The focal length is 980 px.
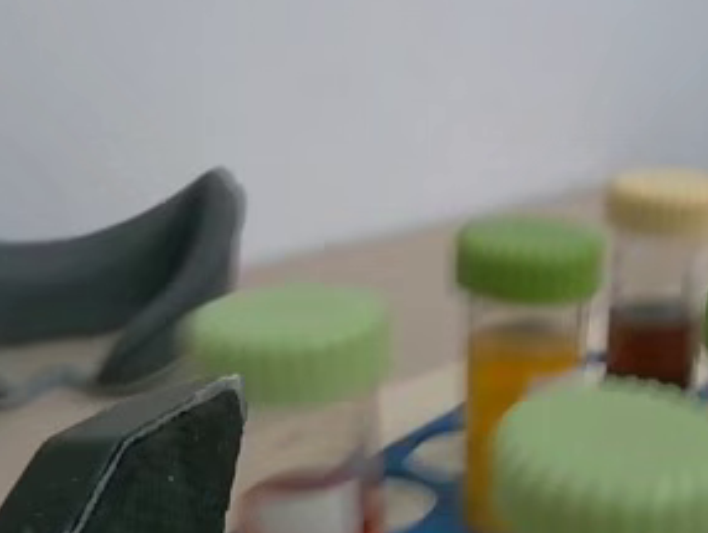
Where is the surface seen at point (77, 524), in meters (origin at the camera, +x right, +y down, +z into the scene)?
(-0.018, 0.017, 0.067)

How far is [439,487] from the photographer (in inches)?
9.57

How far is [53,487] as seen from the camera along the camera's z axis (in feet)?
0.236

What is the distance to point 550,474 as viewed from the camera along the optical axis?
0.400 ft

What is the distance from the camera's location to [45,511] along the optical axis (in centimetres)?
7.0

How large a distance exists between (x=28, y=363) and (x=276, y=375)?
337 millimetres

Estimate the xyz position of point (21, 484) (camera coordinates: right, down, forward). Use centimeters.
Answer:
(-2.4, 1.6, 7.3)

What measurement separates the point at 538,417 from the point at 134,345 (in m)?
0.319

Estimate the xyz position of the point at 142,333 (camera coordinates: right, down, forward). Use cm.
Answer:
(-9.0, 2.9, 43.6)

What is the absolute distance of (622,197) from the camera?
0.252 m

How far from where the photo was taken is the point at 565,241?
208mm

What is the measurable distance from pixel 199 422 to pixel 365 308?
68mm

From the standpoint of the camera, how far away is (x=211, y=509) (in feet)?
0.302

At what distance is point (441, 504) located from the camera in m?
0.235

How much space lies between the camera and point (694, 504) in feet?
0.384
